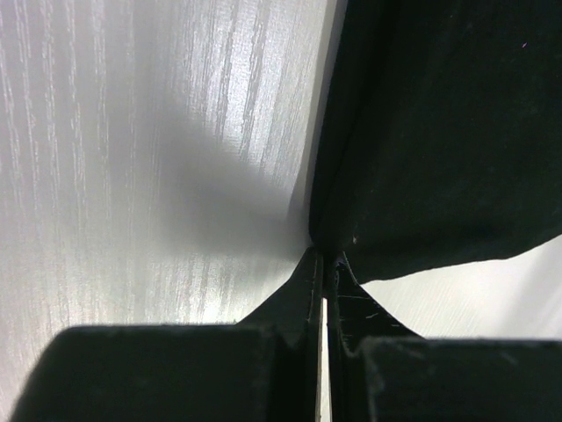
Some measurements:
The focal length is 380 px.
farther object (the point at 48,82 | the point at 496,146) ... The point at 496,146
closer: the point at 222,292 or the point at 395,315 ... The point at 222,292
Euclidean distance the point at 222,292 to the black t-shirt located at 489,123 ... 13.0 cm
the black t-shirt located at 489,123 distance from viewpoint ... 15.4 cm
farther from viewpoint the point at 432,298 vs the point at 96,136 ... The point at 432,298
